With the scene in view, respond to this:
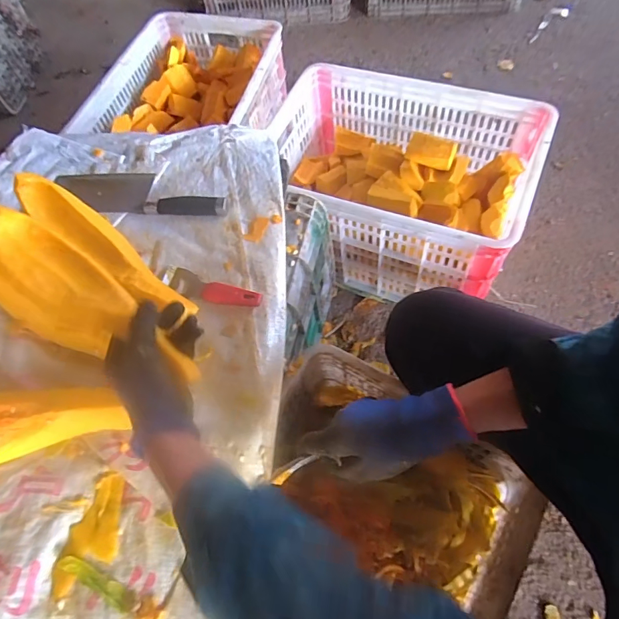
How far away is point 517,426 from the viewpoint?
0.41 m

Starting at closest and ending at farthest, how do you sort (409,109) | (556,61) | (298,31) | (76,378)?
(76,378) < (409,109) < (556,61) < (298,31)

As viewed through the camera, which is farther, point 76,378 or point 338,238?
point 338,238

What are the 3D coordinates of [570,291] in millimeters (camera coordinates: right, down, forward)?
(598, -41, 968)

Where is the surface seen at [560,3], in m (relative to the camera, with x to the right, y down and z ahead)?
(0.895, -1.092, 1.506)

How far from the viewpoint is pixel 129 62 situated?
42.38 inches

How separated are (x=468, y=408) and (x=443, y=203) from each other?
0.61 metres

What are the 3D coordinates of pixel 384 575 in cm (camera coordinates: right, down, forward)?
(10.6, 37.6, 59.8)

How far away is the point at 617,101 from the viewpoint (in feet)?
3.96

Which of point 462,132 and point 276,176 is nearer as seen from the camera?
point 276,176

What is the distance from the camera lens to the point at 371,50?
1.49m

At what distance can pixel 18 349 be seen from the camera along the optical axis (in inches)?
22.17

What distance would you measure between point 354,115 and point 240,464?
87.7 cm

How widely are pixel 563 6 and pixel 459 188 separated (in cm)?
110.1

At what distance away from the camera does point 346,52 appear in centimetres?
150.5

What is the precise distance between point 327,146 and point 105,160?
22.47 inches

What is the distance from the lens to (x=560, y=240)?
1.04 metres

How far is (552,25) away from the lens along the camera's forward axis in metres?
1.45

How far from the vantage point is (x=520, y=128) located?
87.0cm

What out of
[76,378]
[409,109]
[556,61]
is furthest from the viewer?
[556,61]

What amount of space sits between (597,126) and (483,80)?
41.1 cm

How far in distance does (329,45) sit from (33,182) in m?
1.27

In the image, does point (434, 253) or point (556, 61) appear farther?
point (556, 61)
